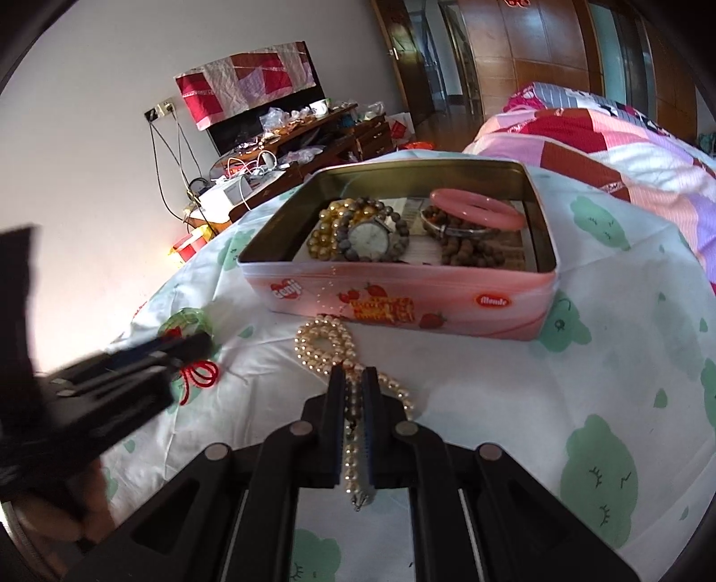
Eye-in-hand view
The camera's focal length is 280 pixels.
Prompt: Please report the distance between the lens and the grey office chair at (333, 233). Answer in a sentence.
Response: I can't see the grey office chair here.

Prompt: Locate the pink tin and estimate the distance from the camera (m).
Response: (403, 305), 0.143 meters

